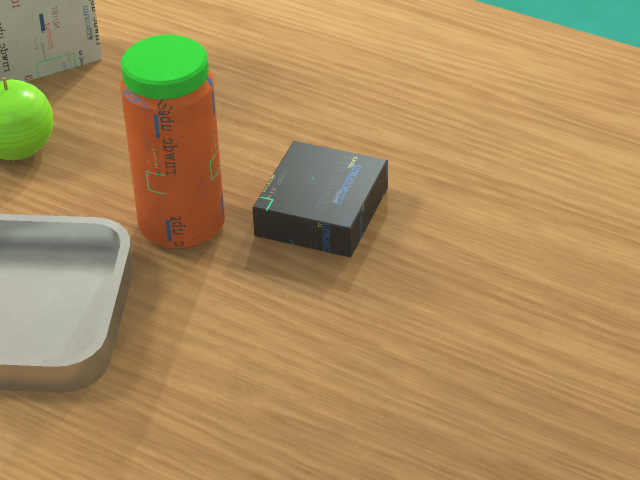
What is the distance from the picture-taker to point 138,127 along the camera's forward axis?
1119 mm

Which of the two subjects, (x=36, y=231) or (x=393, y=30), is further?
(x=393, y=30)

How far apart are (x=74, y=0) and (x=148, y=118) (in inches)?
9.98

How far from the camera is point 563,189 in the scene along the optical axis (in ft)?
4.03

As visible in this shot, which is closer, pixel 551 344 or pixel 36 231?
pixel 551 344

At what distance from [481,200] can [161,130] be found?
25.1 cm

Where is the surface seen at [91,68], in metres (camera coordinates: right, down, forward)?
(-0.185, -0.139, 1.360)

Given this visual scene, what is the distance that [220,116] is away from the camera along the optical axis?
130.7 cm

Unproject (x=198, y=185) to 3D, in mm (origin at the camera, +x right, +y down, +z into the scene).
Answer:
(-83, -37, 1151)

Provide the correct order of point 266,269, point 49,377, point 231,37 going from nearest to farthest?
1. point 49,377
2. point 266,269
3. point 231,37

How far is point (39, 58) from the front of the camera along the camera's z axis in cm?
134.0

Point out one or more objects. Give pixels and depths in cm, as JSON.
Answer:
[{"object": "box", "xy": [321, 198], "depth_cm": 118.4}]

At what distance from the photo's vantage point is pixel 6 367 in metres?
1.07

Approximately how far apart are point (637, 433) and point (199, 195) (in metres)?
0.34

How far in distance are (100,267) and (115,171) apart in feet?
0.36

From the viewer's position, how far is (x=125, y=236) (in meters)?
1.17

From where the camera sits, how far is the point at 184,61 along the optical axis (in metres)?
1.11

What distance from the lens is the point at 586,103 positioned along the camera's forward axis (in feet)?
4.29
